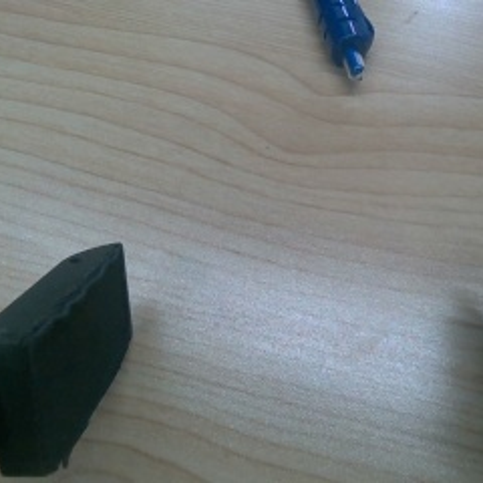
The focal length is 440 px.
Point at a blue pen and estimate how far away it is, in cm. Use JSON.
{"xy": [343, 21], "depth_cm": 14.0}
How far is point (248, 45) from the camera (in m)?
0.149
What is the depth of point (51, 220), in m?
0.117
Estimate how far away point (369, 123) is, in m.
0.132
